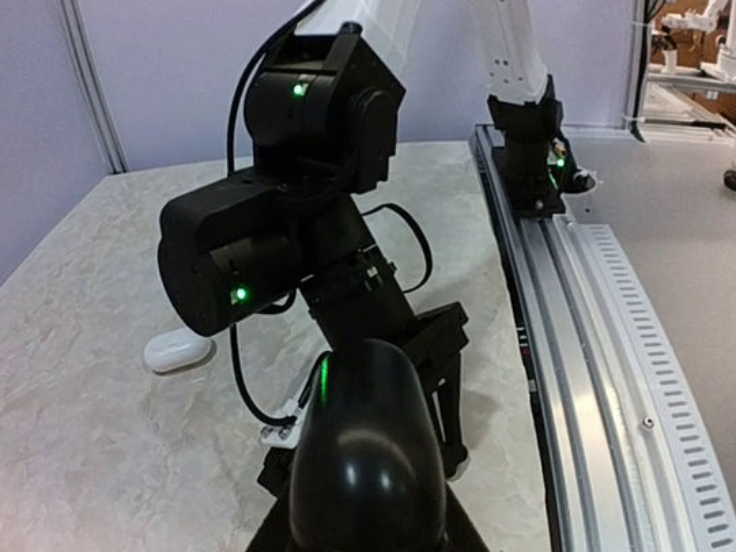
The depth gap between the glossy black pebble-shaped charging case near (369,472) and the farther white case near (178,351) is 13 in.
The depth gap between the spot at (627,506) and the farther spot at (504,201) is 12 in.
The depth gap between the spot at (206,541) and the farther spot at (709,148) is 15 in.
Of the spot at (704,422) and the spot at (75,120), the one nearer the lens is the spot at (704,422).
Relative to the camera, the spot at (125,50) sits at a depth of 29 in.
Measured point to point, the glossy black pebble-shaped charging case near (369,472) and the spot at (75,120) are 37 in apart.
